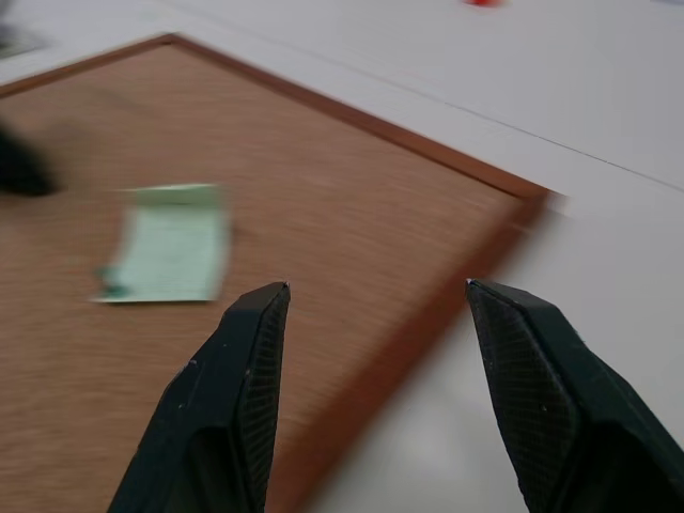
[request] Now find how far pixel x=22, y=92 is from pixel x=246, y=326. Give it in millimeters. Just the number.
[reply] 386
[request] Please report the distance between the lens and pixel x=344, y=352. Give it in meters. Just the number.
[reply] 0.172
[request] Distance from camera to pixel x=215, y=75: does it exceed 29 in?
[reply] no
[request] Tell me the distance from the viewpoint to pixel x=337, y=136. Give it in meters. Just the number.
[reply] 0.286
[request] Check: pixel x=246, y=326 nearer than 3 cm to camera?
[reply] no
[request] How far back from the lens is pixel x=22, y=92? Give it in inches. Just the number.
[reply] 13.3
